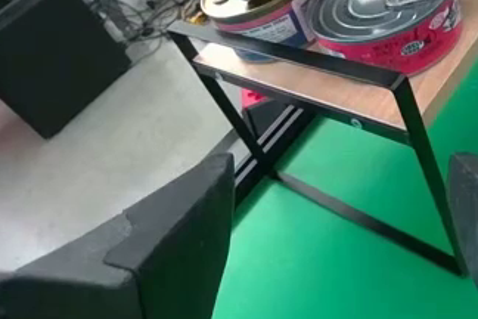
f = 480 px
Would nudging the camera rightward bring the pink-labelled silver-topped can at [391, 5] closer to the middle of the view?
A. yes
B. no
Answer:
A
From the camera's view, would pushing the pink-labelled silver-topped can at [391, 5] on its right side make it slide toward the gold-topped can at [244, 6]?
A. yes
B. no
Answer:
A
